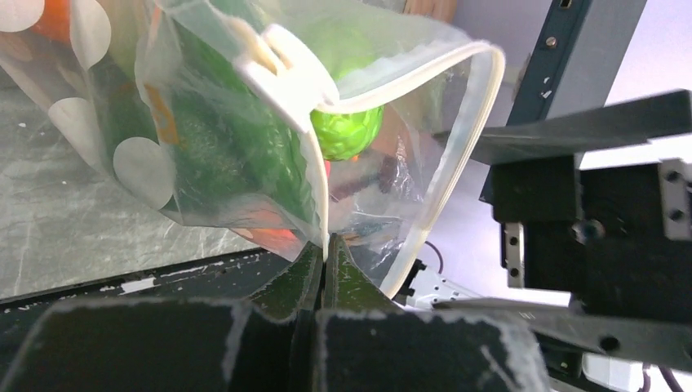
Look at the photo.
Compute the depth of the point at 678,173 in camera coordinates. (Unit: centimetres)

17.9 centimetres.

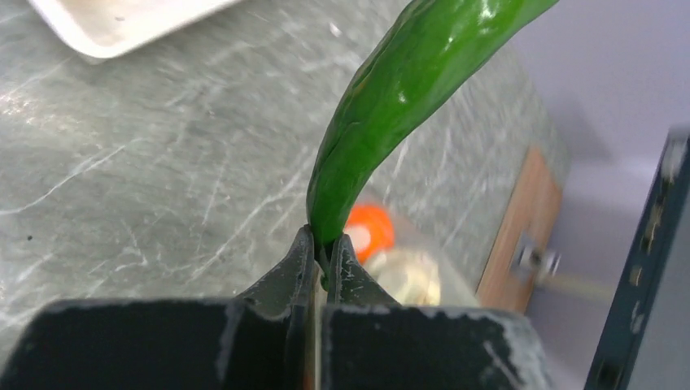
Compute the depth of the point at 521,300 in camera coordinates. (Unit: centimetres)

78.8 centimetres.

